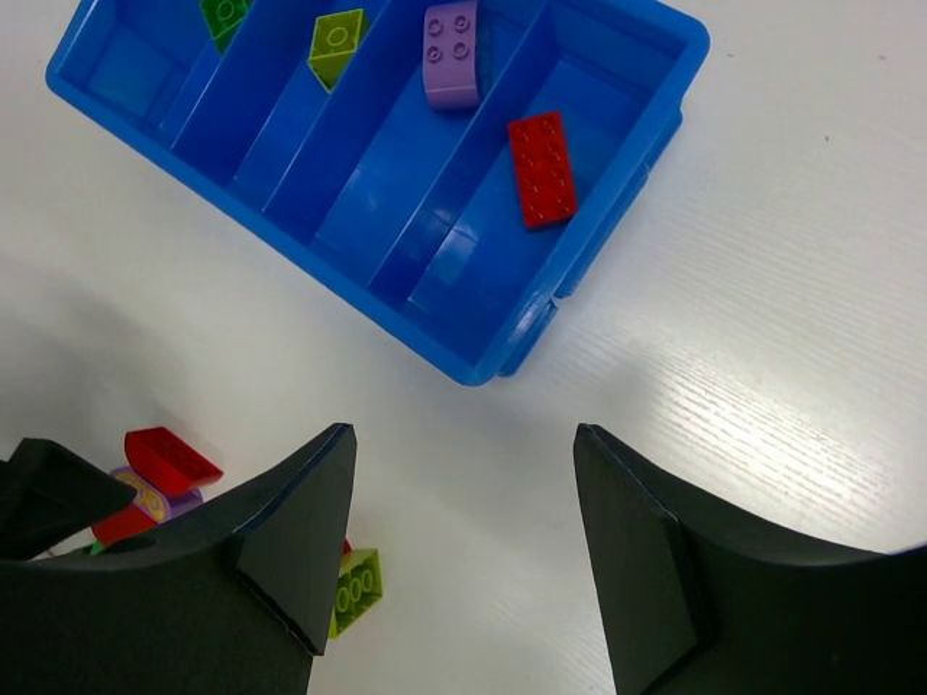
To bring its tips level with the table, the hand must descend 8.1 inches.
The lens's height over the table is 13.7 inches.
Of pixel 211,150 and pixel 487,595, pixel 487,595 is lower.
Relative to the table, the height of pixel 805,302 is 0.0 inches.
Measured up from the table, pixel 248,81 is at 1.5 inches.
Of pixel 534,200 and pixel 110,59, pixel 110,59 is higher.
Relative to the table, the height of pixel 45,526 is 4.6 inches.
